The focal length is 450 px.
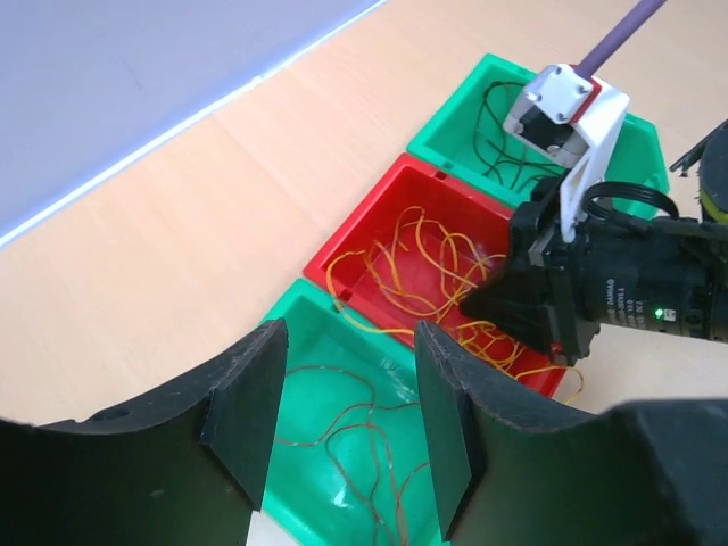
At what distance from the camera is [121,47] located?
36.8 cm

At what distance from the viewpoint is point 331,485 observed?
1.012ft

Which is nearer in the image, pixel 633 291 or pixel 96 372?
pixel 633 291

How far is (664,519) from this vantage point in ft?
0.10

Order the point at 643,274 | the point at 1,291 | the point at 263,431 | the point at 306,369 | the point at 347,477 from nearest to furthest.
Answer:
the point at 263,431, the point at 643,274, the point at 347,477, the point at 306,369, the point at 1,291

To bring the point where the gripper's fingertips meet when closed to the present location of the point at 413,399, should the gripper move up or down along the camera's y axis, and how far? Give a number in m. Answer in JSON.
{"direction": "down", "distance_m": 0.072}

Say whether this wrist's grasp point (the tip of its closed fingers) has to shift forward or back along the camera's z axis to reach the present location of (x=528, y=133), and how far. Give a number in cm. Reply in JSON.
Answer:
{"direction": "forward", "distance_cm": 6.3}

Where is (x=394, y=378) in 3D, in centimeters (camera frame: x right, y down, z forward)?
(2.0, 7.2, 32.6)

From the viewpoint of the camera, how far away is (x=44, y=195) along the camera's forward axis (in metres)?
0.41

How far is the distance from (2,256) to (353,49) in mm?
400

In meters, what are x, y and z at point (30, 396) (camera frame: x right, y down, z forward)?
(-0.268, 0.093, 0.350)

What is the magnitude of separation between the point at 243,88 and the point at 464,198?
0.29 metres

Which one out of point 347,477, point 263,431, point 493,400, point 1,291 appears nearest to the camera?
point 493,400

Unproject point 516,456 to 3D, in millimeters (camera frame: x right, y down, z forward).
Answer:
(17, 20, 49)

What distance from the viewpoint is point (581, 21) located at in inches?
18.83

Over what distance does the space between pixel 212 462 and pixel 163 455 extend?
20 mm

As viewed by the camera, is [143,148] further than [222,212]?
Yes

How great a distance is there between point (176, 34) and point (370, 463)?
39.5 cm

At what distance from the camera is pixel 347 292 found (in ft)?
0.94

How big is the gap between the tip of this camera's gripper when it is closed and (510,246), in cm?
13.6

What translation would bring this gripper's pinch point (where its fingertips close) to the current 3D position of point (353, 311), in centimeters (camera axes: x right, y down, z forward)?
(-0.3, 0.4, 13.2)

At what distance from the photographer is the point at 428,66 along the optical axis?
1.525ft

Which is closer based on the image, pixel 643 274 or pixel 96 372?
pixel 643 274

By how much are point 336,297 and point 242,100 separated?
0.946 feet

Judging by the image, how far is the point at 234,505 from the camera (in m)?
0.09

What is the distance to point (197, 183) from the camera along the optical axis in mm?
422

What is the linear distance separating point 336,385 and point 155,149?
0.30 metres
